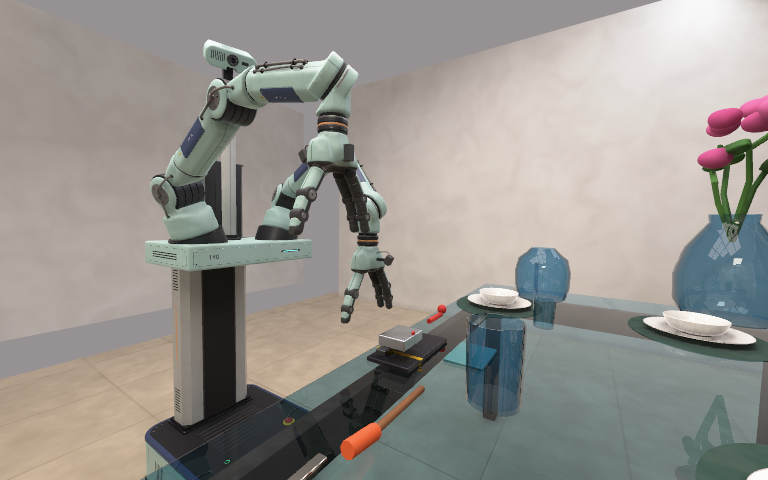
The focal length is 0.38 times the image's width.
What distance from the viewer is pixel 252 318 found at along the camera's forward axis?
3521 millimetres

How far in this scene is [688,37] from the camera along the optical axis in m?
2.523

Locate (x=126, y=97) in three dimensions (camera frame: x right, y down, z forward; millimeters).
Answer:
(-2820, -1560, 3413)

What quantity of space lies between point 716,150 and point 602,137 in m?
2.067

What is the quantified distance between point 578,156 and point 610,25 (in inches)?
45.51

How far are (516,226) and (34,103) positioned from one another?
4.749m

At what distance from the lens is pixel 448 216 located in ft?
12.121

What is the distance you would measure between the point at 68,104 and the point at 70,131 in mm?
257

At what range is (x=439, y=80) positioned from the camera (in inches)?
145.38

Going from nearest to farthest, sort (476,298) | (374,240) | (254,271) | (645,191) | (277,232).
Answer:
(374,240), (277,232), (476,298), (645,191), (254,271)

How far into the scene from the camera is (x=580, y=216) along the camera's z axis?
2.973 meters

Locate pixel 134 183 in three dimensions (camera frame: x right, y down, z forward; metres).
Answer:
(-2.808, -0.636, 3.508)

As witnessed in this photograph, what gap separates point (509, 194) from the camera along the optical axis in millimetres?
3314

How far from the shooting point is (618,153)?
9.178 feet

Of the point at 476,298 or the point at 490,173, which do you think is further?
the point at 490,173

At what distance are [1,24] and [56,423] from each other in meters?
3.372

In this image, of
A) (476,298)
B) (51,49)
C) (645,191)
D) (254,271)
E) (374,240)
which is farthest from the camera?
(254,271)

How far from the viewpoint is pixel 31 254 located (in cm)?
288.1

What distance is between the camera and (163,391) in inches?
78.81

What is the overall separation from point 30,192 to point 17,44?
4.253 feet

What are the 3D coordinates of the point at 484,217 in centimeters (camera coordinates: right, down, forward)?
(111.7, -25.0, 346.5)

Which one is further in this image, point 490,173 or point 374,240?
point 490,173

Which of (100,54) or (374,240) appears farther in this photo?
(100,54)
